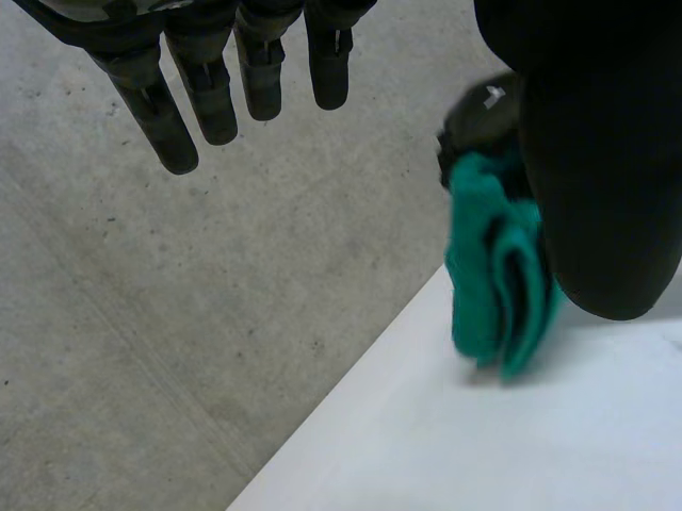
please estimate depth for pixel [249, 240]
Tell me briefly.
Maybe 70.6 centimetres.
Which is closer: pixel [289, 165], pixel [347, 448]? Answer in a sentence.
Pixel [347, 448] is closest.
Pixel [249, 240] and pixel [386, 399]: distance? Tell me briefly.
Looks like 34.0 centimetres.
From where the camera sits, does pixel [596, 355] lie nearer than pixel [386, 399]? Write 1 for yes and 0 for no.
1
From the viewpoint of this shot, is pixel [125, 259] under 43 centimetres away? Write 1 for yes and 0 for no.
0
